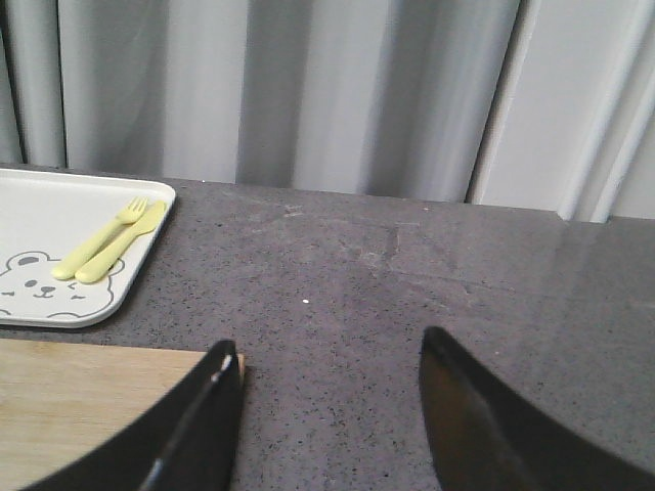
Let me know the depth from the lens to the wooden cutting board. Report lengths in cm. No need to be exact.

~33 cm

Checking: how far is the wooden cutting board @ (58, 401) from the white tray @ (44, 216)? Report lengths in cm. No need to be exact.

~28 cm

